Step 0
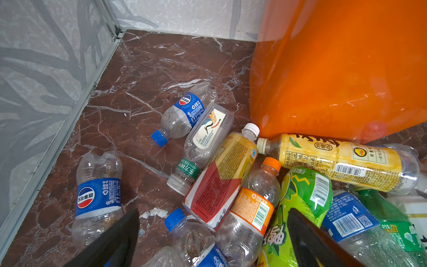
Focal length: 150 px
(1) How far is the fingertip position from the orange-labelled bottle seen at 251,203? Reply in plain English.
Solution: Straight-line range from the fingertips to the orange-labelled bottle seen at 251,203: 5.8 inches.
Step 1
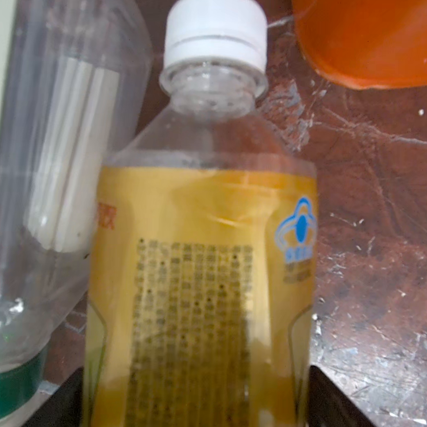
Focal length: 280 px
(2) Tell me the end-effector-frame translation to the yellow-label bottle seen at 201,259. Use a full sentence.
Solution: Measured from the fingertips in the gripper frame, the yellow-label bottle seen at 201,259 lies 0.1 inches to the right, 2.2 inches up and 0.5 inches back.
